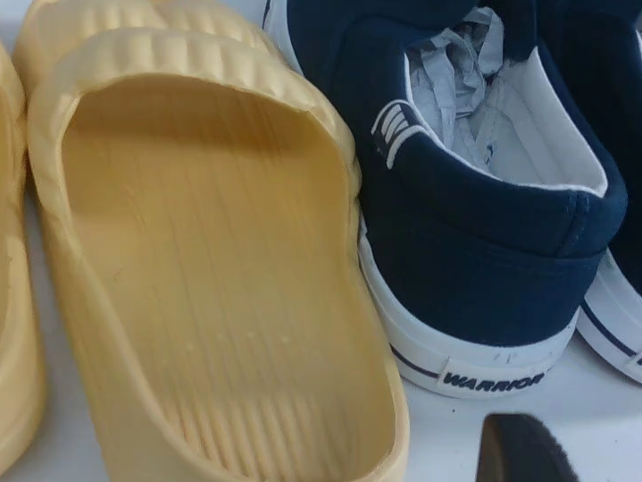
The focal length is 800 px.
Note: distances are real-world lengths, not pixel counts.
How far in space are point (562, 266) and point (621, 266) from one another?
5.7 centimetres

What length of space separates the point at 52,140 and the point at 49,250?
1.30 inches

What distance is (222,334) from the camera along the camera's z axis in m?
0.230

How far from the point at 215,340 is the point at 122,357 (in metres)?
0.034

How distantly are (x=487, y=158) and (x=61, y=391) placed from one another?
0.162m

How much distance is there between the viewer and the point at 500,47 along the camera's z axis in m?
0.292

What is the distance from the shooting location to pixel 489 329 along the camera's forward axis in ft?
0.743

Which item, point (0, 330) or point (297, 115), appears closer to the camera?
point (0, 330)

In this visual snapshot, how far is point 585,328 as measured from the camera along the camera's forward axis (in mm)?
273

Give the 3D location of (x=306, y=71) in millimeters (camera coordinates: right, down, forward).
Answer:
(-5, -62, 300)

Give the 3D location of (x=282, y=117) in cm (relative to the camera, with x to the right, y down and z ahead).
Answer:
(-1.3, -4.1, 26.7)

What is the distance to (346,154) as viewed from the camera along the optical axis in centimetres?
24.8

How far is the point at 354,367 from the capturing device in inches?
8.94

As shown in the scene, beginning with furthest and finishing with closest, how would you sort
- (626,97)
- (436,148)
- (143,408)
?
(626,97), (436,148), (143,408)

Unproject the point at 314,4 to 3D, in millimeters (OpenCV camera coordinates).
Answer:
(-2, -87, 303)

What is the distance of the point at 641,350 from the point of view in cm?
26.0

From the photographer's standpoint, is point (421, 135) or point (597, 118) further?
point (597, 118)

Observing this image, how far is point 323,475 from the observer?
20.2 centimetres

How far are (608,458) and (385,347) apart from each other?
3.12 inches

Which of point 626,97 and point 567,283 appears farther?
point 626,97

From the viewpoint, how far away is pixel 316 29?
0.981 feet

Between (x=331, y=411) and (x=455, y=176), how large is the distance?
7.1 centimetres

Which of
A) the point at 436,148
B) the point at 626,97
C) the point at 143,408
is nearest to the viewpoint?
the point at 143,408
